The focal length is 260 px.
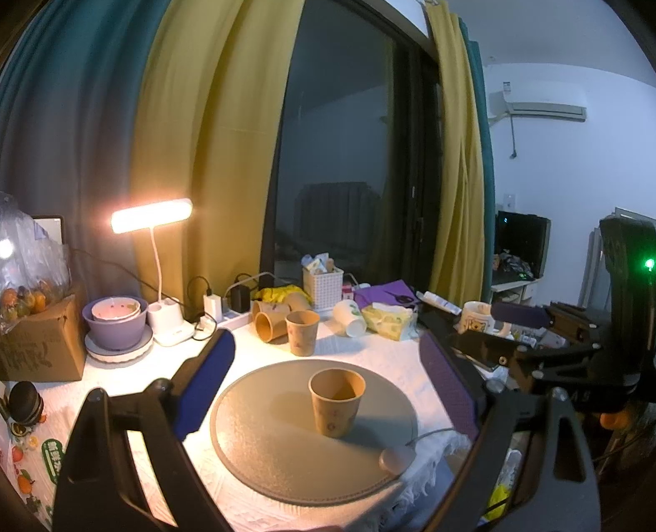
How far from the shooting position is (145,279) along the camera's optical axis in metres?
0.48

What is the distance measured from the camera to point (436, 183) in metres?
1.23

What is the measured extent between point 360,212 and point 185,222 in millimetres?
825

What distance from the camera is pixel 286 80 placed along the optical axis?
52.5 cm

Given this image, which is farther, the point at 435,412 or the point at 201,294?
the point at 201,294

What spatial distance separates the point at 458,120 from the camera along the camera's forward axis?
1.05 metres

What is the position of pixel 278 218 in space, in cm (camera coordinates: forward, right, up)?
(80.2, -15.9, 15.2)

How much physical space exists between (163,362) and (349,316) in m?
0.43

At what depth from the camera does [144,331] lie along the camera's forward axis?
451 millimetres

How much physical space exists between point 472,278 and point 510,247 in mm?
821

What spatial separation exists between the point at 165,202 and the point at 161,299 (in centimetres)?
26.5

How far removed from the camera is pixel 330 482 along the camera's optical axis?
0.22m

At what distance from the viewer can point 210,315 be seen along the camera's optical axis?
0.57 metres

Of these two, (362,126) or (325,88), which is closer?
(325,88)

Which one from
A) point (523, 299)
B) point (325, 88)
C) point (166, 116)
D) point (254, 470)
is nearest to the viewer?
point (254, 470)

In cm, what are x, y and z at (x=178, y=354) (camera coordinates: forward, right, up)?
(44.6, -31.4, -18.8)

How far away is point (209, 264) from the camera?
0.59 m

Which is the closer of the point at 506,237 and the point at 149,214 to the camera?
the point at 149,214

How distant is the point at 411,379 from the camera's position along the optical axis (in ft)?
1.44

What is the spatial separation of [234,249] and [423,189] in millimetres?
1053

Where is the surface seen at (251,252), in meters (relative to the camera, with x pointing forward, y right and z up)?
(0.669, -0.208, 0.037)

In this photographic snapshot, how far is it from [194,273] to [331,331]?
1.236ft

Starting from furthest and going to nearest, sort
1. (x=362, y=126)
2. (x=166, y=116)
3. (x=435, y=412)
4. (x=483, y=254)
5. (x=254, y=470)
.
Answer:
(x=483, y=254)
(x=362, y=126)
(x=166, y=116)
(x=435, y=412)
(x=254, y=470)
